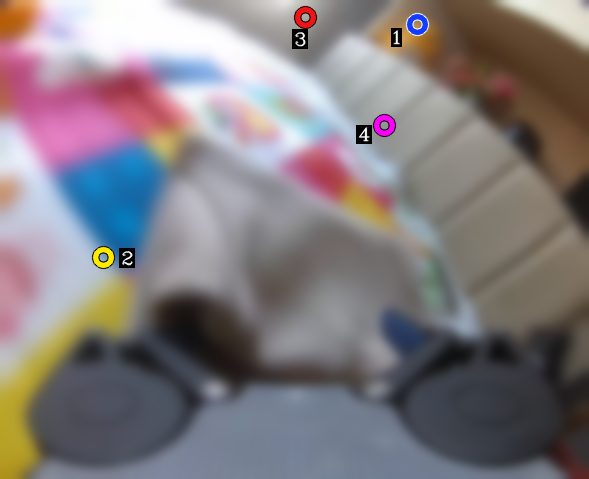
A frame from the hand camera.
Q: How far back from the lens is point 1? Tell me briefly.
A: From where the picture was taken, point 1 is about 941 mm away.
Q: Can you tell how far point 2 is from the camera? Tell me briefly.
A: Looking through the camera, point 2 is about 135 mm away.
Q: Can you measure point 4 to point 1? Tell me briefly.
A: The Euclidean distance from point 4 to point 1 measures 796 mm.
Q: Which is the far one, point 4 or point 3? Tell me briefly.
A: Of point 4 and point 3, the one farther from the camera is point 3.
